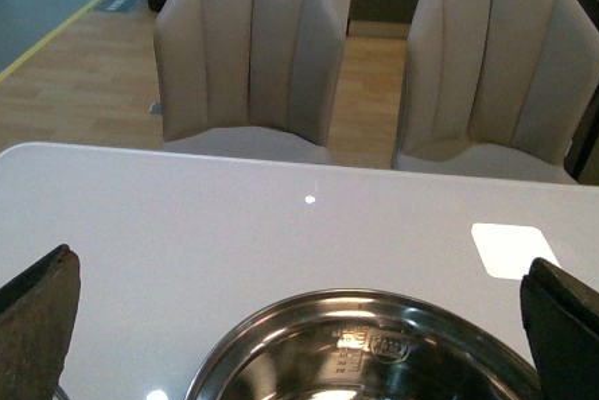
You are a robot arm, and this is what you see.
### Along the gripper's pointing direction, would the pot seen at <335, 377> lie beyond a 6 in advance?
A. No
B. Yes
B

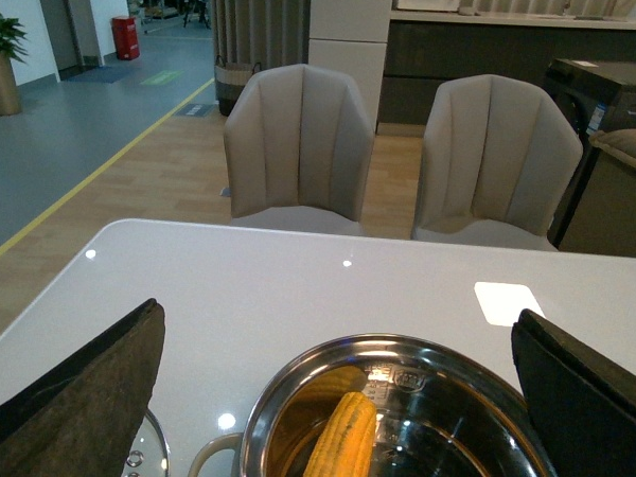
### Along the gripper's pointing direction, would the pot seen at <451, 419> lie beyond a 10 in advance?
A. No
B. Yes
A

